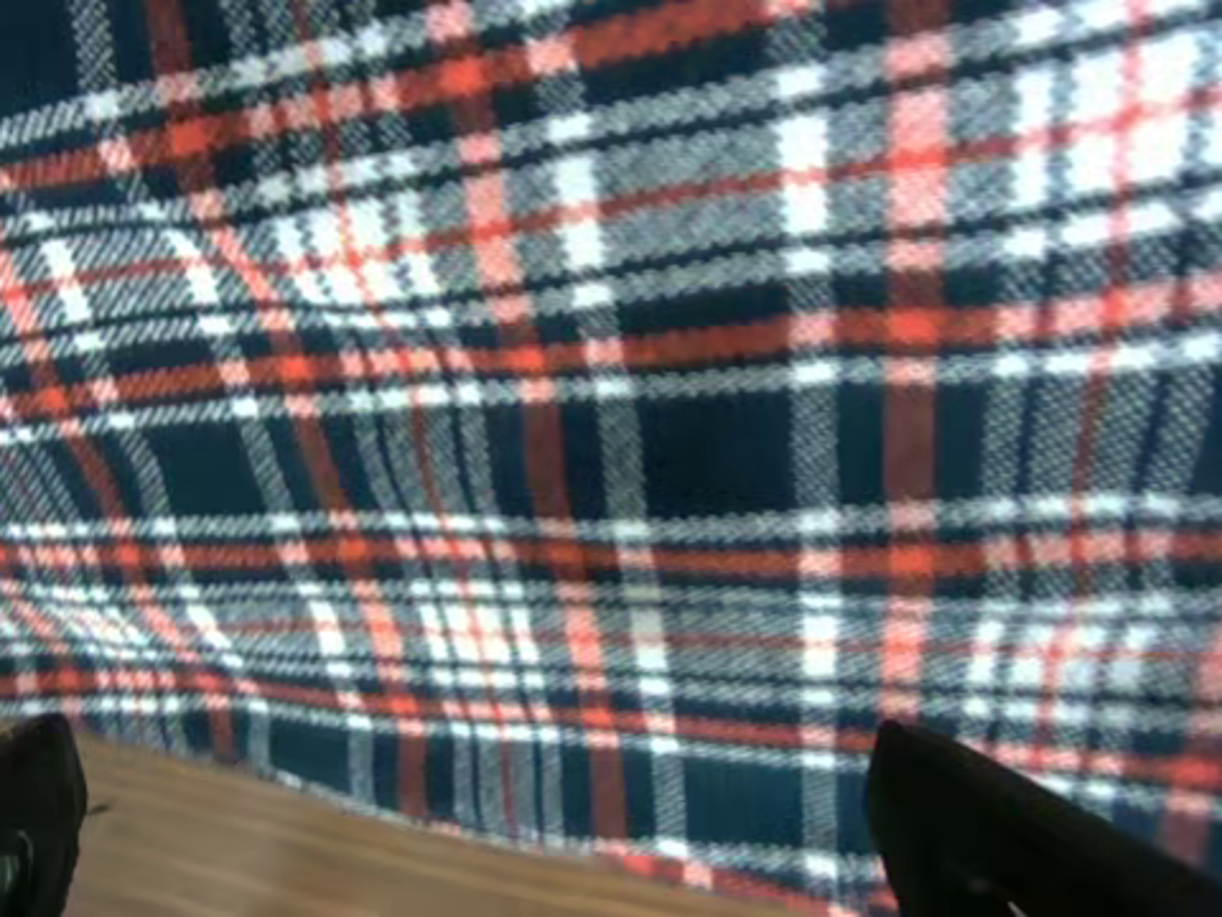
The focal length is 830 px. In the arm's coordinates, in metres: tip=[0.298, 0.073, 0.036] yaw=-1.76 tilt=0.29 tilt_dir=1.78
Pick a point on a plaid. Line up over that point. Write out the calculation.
Plaid: pixel (487, 408)
Going straight down, the gripper lands at: (568, 538)
Error right in the image ≈ -0.013 m
Error up in the image ≈ 0.021 m
Image right, in the arm's axes = (cos(yaw), sin(yaw)) = (cos(-1.76), sin(-1.76)) = (-0.188, -0.982)
Image up, in the arm's axes = (-sin(yaw), cos(yaw)) = (0.982, -0.188)
Move = error right × image right + error up × image up = -0.013 × (-0.188, -0.982) + 0.021 × (0.982, -0.188) = (0.023, 0.009) m
New position = tip + move = (0.298, 0.073) + (0.023, 0.009) = (0.321, 0.082) m
Distance to move = √(0.023² + 0.009²) = 0.025 m
Already lined up (within 0.02 m)? 0.025 ≥ 0.02, so no
